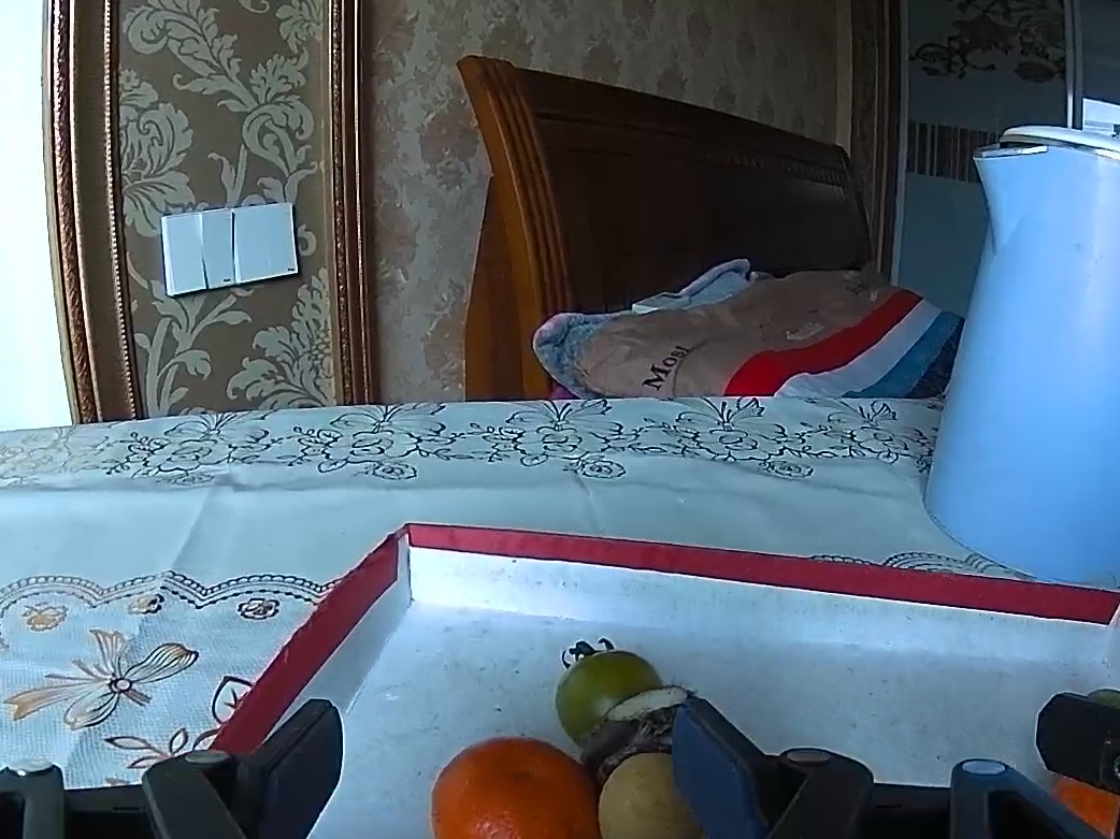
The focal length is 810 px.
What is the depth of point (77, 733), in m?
0.245
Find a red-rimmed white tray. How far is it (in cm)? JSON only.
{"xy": [436, 644], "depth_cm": 30.4}
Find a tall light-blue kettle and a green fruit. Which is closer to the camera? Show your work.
Tall light-blue kettle: pixel (1081, 381), depth ~ 32.6 cm
Green fruit: pixel (603, 678), depth ~ 23.7 cm
Depths: 23.7 < 32.6
Closer: green fruit
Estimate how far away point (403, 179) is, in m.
1.078
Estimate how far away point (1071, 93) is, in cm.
243.9
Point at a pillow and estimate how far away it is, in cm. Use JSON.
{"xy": [783, 358], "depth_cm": 109.3}
